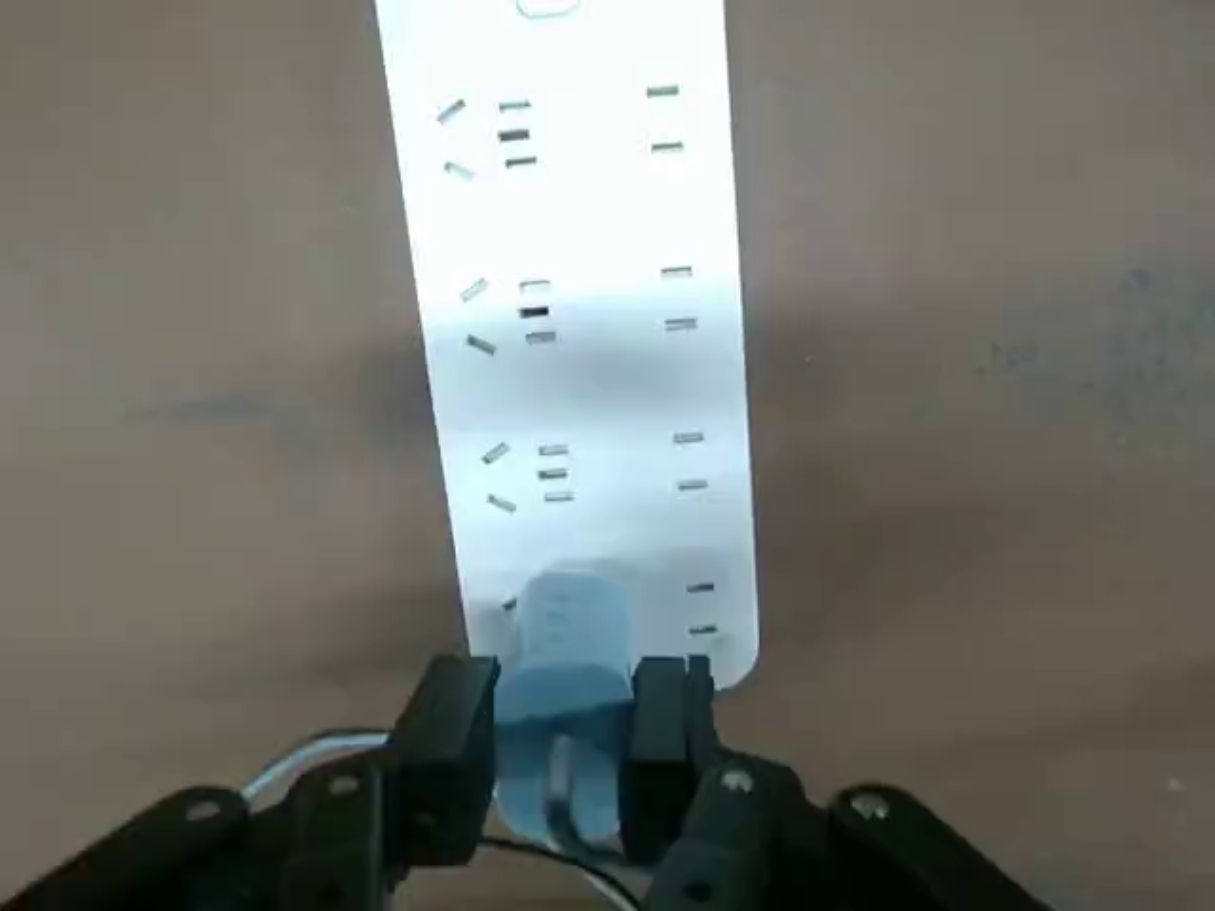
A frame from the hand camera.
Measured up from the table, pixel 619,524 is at two centimetres.
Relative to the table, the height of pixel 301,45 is zero centimetres.
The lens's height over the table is twenty-one centimetres.
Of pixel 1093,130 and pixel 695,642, pixel 1093,130 is lower.
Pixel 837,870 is thirteen centimetres above the table.
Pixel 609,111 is two centimetres above the table.
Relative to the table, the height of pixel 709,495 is two centimetres.
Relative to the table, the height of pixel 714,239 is two centimetres.
